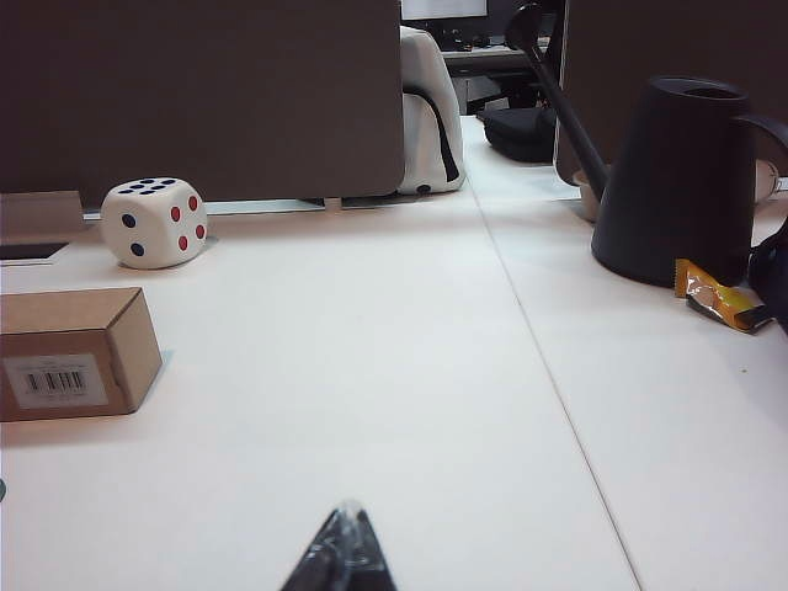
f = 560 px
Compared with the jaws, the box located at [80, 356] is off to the left.
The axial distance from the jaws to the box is 0.224 m.
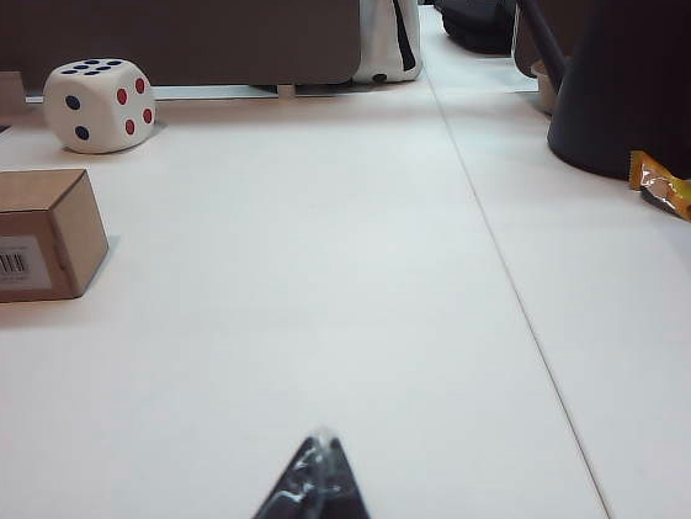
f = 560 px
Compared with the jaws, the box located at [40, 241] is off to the left.
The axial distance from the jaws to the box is 0.229 m.
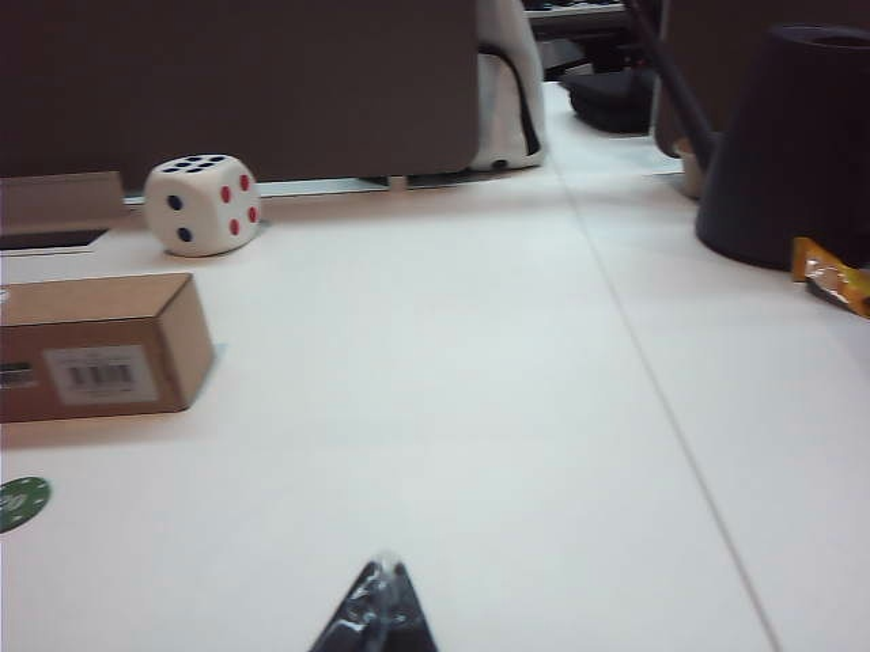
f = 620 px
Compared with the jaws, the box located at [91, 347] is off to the left.
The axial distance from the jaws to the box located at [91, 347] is 0.239 m.
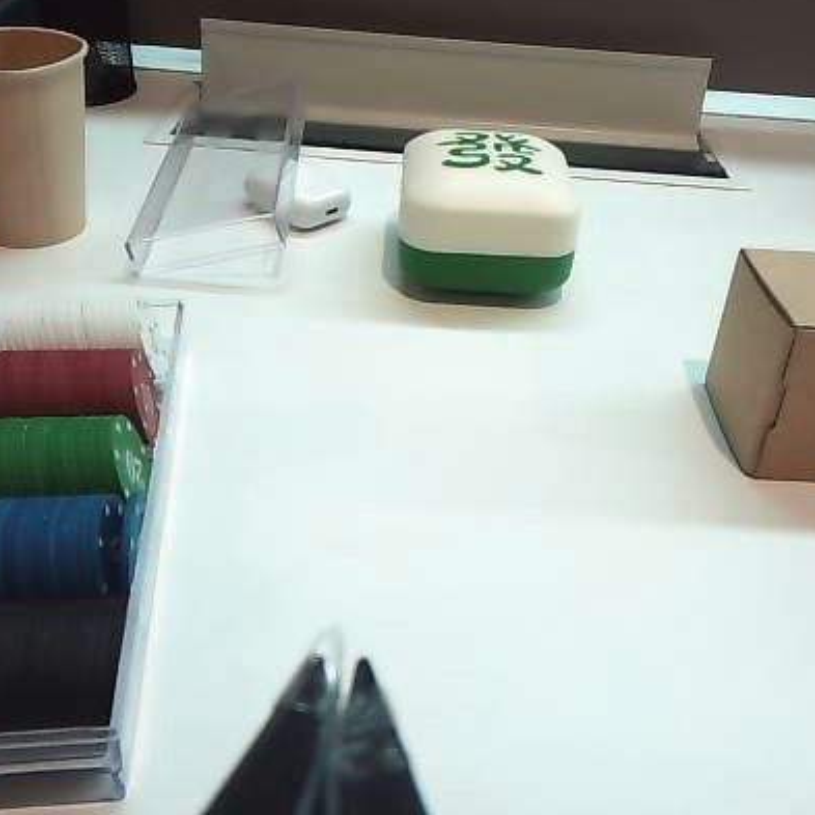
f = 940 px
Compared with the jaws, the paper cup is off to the left.
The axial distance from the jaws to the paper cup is 0.359 m.
